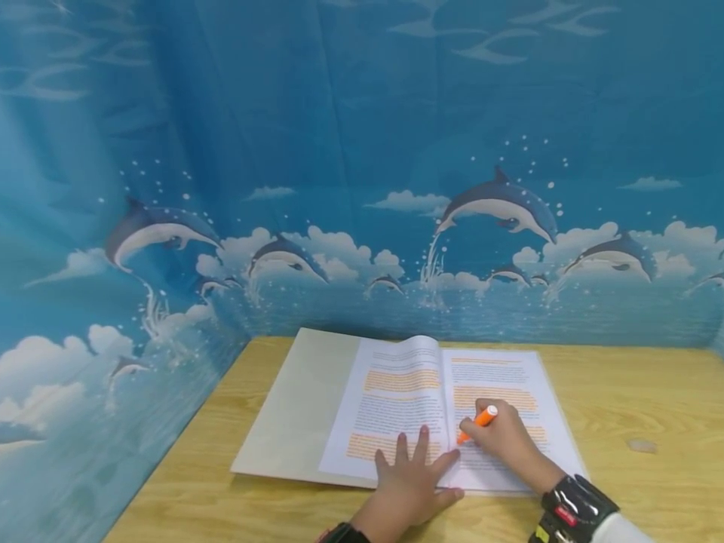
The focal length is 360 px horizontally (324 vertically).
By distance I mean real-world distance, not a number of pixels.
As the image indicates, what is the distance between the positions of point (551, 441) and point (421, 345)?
0.288 meters

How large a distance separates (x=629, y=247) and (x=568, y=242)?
104mm

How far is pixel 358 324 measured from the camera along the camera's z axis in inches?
30.84

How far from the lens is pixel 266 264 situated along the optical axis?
0.707 meters

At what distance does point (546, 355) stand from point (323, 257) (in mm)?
501

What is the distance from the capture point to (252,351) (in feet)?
2.662

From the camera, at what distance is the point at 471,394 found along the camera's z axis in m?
0.625

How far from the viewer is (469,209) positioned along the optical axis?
555 millimetres

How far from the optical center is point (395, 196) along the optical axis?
1.835ft

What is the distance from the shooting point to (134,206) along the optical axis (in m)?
0.571

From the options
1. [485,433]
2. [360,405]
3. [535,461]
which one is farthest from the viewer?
[360,405]

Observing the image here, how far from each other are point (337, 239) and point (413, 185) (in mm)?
176

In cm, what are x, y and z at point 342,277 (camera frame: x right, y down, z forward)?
(-3.6, 1.3, 68.7)

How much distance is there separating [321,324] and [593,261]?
56.0 centimetres

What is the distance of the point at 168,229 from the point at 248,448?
0.394 m

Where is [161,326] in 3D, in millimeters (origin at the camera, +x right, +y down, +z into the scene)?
(-314, 96, 618)

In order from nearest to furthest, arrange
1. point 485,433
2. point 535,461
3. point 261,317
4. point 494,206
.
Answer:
point 535,461
point 485,433
point 494,206
point 261,317

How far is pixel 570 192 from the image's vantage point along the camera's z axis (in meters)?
0.504

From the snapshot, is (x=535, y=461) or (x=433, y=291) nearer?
(x=535, y=461)

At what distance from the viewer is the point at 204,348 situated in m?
0.697

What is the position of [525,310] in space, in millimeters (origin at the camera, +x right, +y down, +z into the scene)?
(318, 85, 666)

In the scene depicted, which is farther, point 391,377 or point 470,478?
point 391,377
